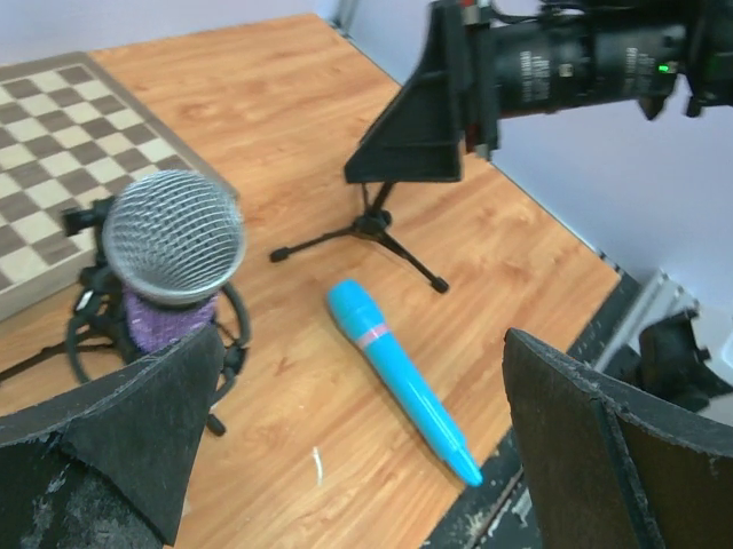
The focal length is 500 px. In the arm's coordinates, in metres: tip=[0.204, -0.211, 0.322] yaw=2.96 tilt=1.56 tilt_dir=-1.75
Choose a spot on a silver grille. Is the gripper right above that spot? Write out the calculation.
Silver grille: at (174, 223)
Spot straight below the gripper: (243, 537)
Gap right in the picture: about -0.065 m
Gap up in the picture: about 0.051 m
Picture right, in the arm's axes = (cos(yaw), sin(yaw)) = (cos(2.96), sin(2.96)) = (-0.984, 0.181)
Picture up, in the arm's axes = (-sin(yaw), cos(yaw)) = (-0.181, -0.984)
Move = gap right * picture right + gap up * picture up = -0.065 * (-0.984, 0.181) + 0.051 * (-0.181, -0.984) = (0.055, -0.062) m
Goal = tip + move = (0.204, -0.211) + (0.055, -0.062) = (0.259, -0.273) m
Distance to move = sqrt(0.055^2 + (-0.062)^2) = 0.083 m
Lined up (within 0.02 m)? 0.083 >= 0.02, so no
